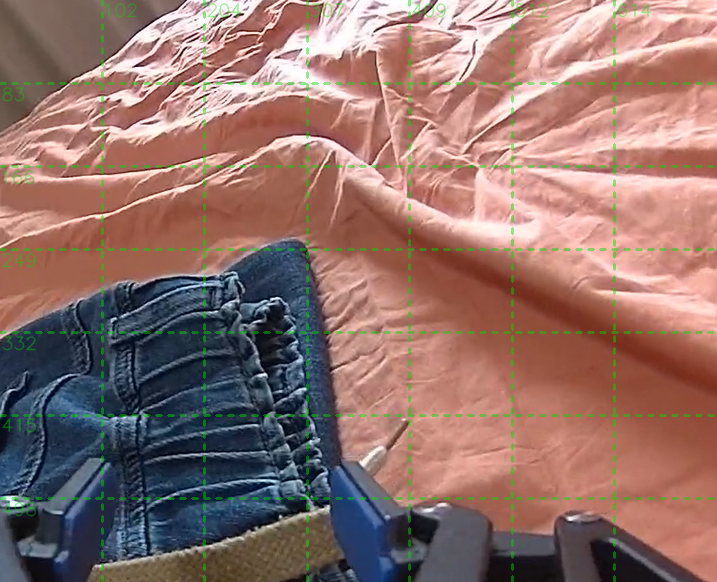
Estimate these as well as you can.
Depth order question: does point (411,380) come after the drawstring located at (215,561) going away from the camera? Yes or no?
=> Yes.
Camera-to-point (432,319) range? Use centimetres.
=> About 26.5 cm.
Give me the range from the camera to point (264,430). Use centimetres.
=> About 22.3 cm.
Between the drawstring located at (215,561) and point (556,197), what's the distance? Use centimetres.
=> About 20.7 cm.
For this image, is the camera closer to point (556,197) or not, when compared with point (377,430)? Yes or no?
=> No.
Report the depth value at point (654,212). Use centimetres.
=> About 24.7 cm.
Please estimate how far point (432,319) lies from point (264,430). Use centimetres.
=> About 8.2 cm.
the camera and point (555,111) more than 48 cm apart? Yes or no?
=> No.
